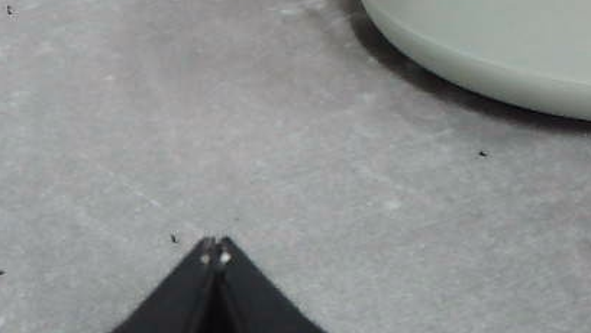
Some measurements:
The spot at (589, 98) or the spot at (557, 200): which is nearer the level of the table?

The spot at (557, 200).

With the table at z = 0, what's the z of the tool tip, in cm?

10.3 cm.

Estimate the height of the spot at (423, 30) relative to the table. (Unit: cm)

3.9 cm.

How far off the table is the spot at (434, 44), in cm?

3.4 cm.

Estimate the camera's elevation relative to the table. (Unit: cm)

20.4 cm.

